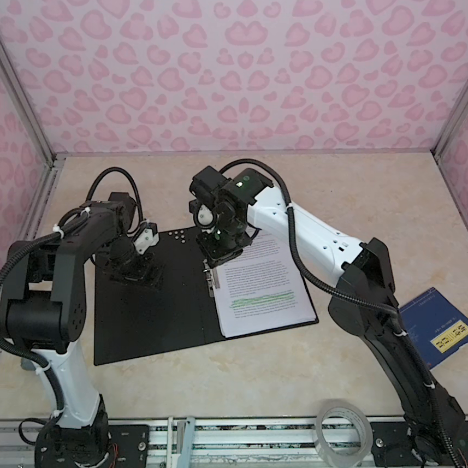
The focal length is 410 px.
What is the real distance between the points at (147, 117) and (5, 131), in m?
0.363
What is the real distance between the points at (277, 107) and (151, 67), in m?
0.361
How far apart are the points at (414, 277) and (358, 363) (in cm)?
26.1
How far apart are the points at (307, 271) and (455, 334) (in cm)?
54.3
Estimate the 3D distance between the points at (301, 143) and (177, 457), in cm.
87.2
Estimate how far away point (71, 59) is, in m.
1.017
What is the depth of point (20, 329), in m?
0.506
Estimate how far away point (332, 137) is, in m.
1.234
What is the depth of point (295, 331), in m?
0.888
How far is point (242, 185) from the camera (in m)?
0.669
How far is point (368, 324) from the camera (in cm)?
58.8
